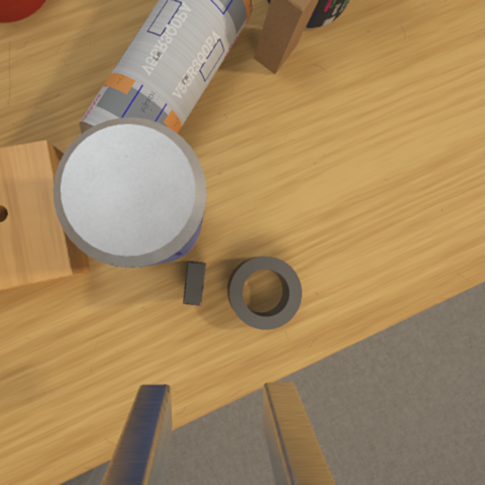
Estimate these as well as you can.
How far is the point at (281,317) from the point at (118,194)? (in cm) Around 15.5cm
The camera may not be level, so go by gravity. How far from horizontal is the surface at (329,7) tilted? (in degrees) Around 90 deg
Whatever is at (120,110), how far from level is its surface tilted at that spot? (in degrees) Around 2 deg
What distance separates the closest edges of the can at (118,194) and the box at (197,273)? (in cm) Around 0.5cm
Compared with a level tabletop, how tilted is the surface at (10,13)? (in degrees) Around 85 deg
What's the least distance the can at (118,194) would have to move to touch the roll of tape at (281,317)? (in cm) Around 3.3cm
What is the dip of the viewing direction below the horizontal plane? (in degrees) Around 82 deg
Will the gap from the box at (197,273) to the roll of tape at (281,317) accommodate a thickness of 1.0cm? Yep
